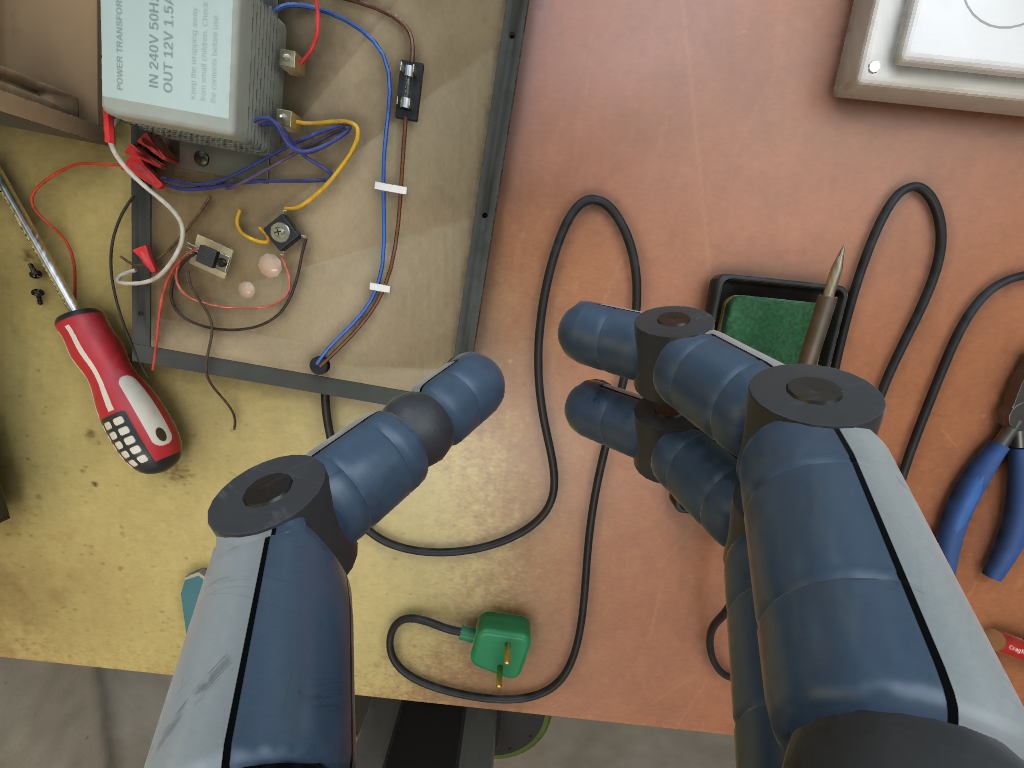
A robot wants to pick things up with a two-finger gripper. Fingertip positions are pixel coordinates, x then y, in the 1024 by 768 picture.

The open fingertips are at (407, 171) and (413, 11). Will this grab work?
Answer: Yes

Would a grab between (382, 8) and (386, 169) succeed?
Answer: No

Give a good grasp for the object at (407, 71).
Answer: [[379, 89], [437, 98]]

